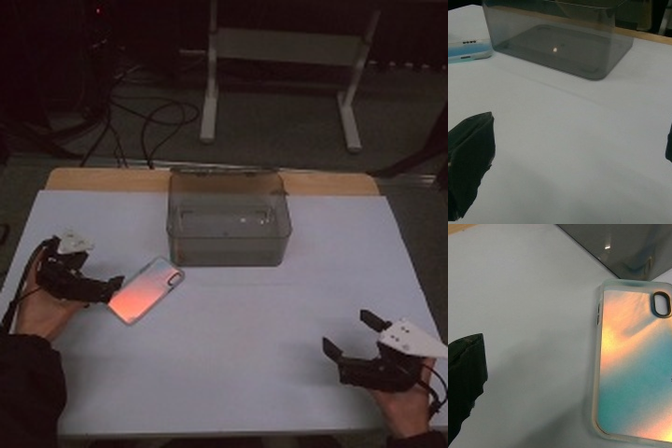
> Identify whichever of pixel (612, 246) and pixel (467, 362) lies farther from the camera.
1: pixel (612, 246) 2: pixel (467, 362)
1
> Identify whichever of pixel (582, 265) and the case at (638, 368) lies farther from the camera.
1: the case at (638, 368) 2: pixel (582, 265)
2
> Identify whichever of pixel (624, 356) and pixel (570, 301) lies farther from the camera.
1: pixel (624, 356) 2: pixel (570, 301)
2
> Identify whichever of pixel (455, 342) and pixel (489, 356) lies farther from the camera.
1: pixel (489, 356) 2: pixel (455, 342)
1
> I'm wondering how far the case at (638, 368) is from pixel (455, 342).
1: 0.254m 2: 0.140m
2
